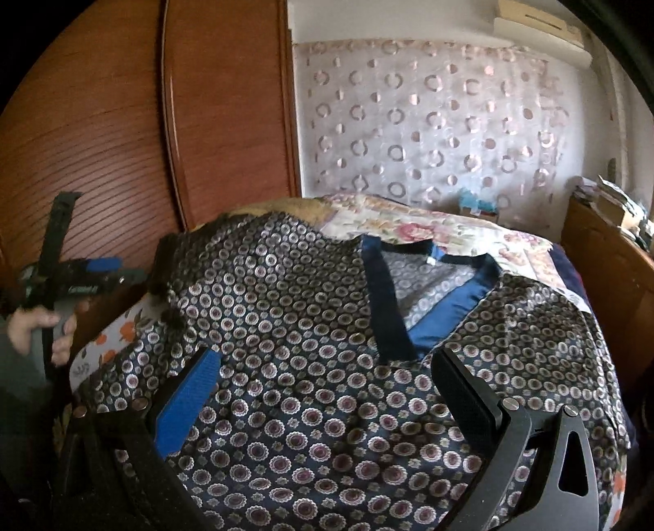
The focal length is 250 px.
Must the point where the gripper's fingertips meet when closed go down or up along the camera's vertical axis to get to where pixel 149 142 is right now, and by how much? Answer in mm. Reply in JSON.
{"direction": "up", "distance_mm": 458}

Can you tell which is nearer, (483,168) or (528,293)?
(528,293)

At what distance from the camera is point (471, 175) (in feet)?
5.22

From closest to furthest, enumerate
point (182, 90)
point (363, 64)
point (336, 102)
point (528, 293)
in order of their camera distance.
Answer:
point (528, 293) → point (182, 90) → point (363, 64) → point (336, 102)

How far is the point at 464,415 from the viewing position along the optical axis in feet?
0.24

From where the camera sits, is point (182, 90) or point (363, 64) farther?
point (363, 64)

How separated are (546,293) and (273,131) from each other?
3.968 ft

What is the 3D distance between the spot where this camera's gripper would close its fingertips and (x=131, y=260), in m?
0.78

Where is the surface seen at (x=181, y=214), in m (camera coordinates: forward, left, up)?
(0.741, 0.490, 0.219)

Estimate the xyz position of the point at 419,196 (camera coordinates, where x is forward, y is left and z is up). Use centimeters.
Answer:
(187.3, -73.3, 66.4)

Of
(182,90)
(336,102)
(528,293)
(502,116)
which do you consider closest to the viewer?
(528,293)

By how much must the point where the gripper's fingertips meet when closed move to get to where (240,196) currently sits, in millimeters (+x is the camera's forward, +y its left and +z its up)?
(859, 364, 385)

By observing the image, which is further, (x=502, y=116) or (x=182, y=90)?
(x=502, y=116)

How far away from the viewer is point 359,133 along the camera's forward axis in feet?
5.92

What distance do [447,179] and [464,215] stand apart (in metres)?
0.35

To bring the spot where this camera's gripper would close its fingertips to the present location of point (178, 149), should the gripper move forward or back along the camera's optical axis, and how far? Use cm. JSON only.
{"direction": "forward", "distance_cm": 51.8}

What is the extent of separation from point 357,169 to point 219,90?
1.46 meters

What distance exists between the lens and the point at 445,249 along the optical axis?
3.212 ft

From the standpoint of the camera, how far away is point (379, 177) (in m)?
1.94

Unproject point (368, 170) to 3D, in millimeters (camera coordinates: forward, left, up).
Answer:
(1952, -339, 892)

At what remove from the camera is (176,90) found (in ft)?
1.78

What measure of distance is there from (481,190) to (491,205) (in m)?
0.15

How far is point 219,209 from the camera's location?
90.0 cm

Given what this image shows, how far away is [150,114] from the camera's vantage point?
0.52 m

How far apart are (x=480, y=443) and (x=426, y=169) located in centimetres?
203.1

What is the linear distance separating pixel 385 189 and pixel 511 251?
49.46 inches

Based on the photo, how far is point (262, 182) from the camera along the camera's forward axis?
3.573 ft
